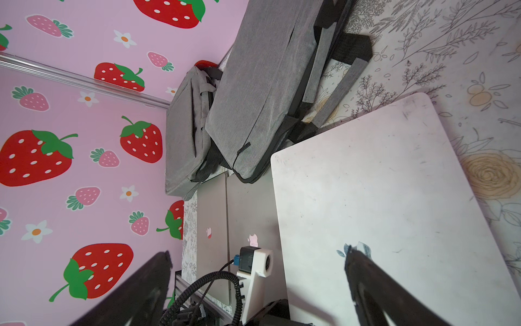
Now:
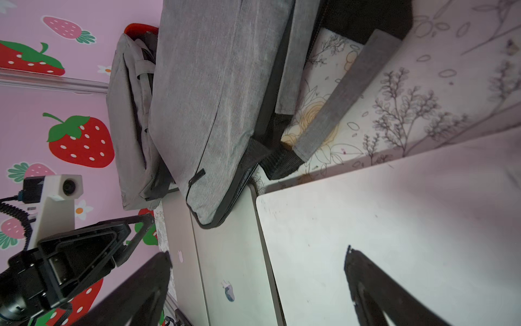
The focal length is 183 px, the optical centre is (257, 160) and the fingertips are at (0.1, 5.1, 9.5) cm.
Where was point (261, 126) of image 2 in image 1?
[292, 109]
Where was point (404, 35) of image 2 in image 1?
[369, 60]
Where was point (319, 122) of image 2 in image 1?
[327, 104]
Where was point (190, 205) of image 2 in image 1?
[235, 169]
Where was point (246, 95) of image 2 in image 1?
[285, 91]
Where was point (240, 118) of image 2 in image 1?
[280, 104]
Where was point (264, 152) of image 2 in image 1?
[294, 121]
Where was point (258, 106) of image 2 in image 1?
[292, 96]
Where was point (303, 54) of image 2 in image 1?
[320, 69]
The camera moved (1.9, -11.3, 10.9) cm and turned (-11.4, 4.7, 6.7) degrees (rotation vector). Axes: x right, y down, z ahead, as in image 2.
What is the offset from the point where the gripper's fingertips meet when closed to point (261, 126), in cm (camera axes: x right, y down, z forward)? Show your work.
In image 1: (292, 109)
Lens distortion: small, but non-square pixels can throw off triangulation
Depth ≈ 18.1 cm
Right of the camera ≈ 0.4 cm
Down from the camera ≈ -3.1 cm
Offset = (right, down, depth) - fingertips = (0.4, -3.1, 18.1) - (0.1, 5.1, 9.5) = (0.3, -8.2, 8.6) cm
Is that point where the fingertips would close? no
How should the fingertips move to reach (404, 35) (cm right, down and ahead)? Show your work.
In image 1: (369, 60)
Lens distortion: small
Without the rotation = (369, 60) rotated by (11.4, -4.7, -6.7) degrees = (348, -1)
Disparity in x = 348 - 404 = -56 px
Pixels from centre = 348 - 257 = 91 px
Depth = (focal length * move right - pixels from centre * move ahead) / disparity = (183 * 1.9 - 91 * 10.9) / (-56) = (347.7 - 991.9) / (-56) = -644.2 / (-56) = 11.5 cm
Right of the camera ≈ 9.3 cm
Down from the camera ≈ -7.3 cm
Offset = (right, down, depth) - fingertips = (9.3, -7.3, 11.5) - (0.1, 5.1, 9.5) = (9.2, -12.4, 2.0) cm
Is that point where the fingertips would close? no
